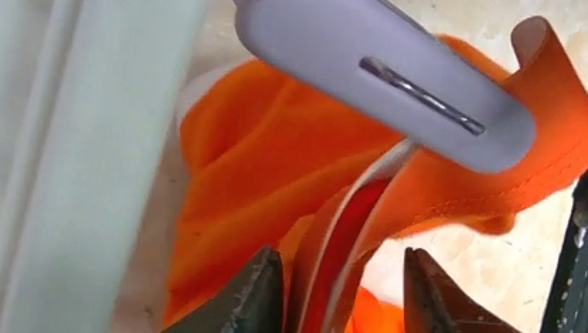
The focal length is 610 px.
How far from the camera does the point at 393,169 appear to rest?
0.134 metres

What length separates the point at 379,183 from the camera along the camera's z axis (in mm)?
135

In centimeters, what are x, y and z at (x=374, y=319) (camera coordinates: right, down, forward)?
(3.6, 6.8, 26.9)

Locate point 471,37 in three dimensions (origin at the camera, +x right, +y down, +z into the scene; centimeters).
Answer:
(9.0, -6.5, 30.6)

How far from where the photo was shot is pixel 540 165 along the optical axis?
118mm

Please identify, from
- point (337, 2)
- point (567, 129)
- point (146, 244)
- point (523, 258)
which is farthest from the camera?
point (523, 258)

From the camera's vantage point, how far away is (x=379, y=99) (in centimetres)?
10.3

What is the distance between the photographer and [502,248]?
0.981ft

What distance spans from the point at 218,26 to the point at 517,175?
18.9cm

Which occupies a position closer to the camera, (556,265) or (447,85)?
(447,85)

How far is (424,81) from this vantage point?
10.3 cm

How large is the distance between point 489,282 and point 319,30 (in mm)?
235

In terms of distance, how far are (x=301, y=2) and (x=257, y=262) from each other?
0.060 m

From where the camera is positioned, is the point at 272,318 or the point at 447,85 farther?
the point at 272,318

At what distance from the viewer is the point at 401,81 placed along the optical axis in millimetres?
102

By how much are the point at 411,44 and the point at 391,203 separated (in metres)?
0.040

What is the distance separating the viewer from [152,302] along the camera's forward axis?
26.0 centimetres

